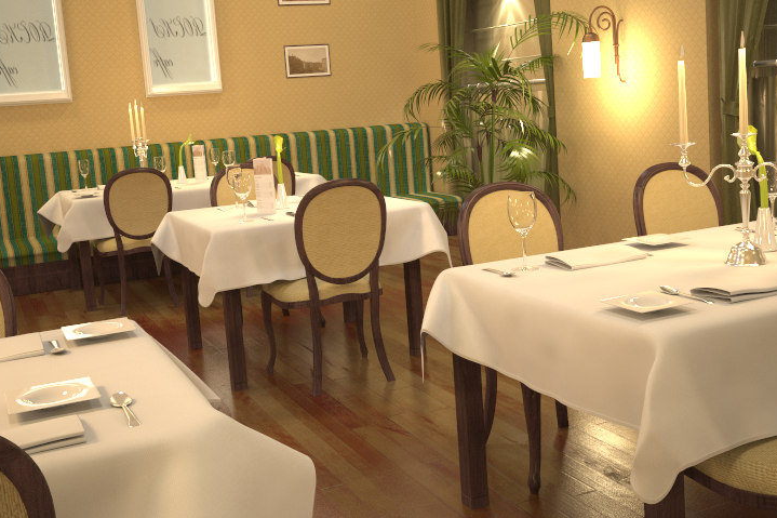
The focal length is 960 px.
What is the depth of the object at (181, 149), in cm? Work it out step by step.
Edge pixels: (189, 133), (180, 183)
True span ≈ 37.6 cm
Span in pixels = √((189 - 180)² + (183 - 133)²) = 51 px
Depth = focal length × true span / span in pixels = 960 × 37.6 / 51 = 707.8 cm
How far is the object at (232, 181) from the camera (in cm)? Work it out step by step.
Edge pixels: (235, 165), (235, 207)
True span ≈ 22.4 cm
Span in pixels = 207 - 165 = 42 px
Depth = focal length × true span / span in pixels = 960 × 22.4 / 42 = 512.0 cm
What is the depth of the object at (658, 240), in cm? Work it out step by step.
Edge pixels: (624, 241), (685, 241)
True span ≈ 19.7 cm
Span in pixels = 685 - 624 = 61 px
Depth = focal length × true span / span in pixels = 960 × 19.7 / 61 = 310.0 cm
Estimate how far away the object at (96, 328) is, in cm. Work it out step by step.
Edge pixels: (63, 335), (136, 324)
True span ≈ 18.1 cm
Span in pixels = √((136 - 63)² + (335 - 324)²) = 74 px
Depth = focal length × true span / span in pixels = 960 × 18.1 / 74 = 234.8 cm
